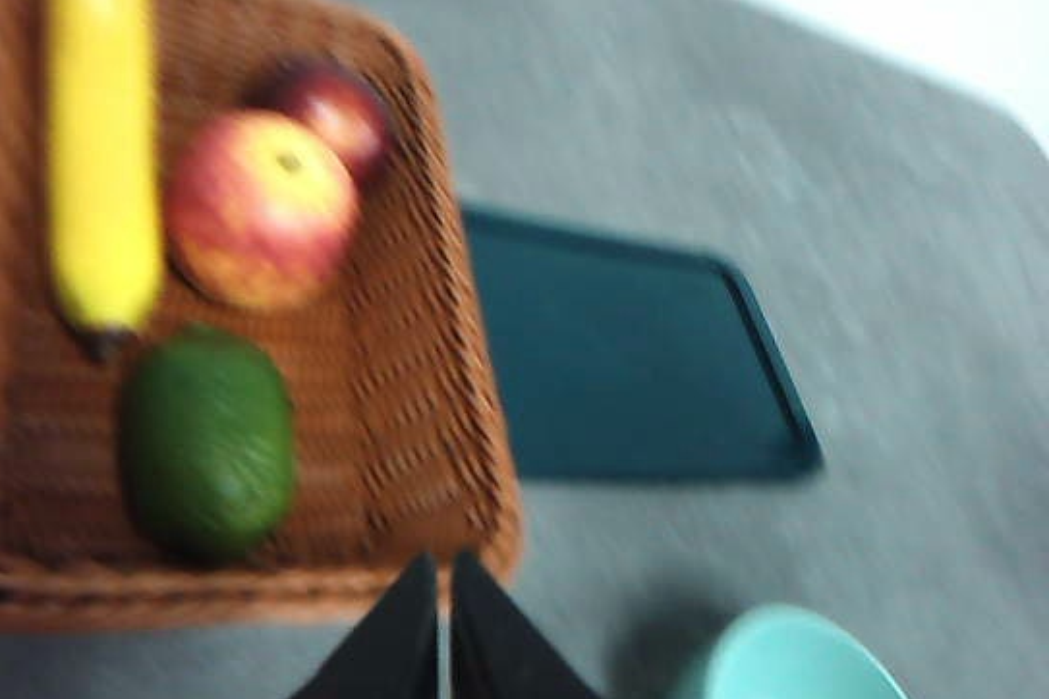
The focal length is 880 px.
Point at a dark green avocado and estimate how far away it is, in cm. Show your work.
Location: (209, 443)
Edges: (207, 327), (207, 562)
Size in the image = 562 − 327 = 235 px
Real size ≈ 7.8 cm
Distance = focal length × real size / size in the image = 880 × 7.8 / 235 = 29.2 cm
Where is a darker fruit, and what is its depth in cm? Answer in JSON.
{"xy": [331, 107], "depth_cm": 35.8}
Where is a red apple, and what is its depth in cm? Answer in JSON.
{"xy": [259, 205], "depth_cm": 31.5}
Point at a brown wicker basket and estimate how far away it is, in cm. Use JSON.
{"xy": [431, 389], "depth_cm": 34.4}
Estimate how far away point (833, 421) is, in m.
0.546
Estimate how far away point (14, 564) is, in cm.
23.3
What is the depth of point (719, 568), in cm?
43.2
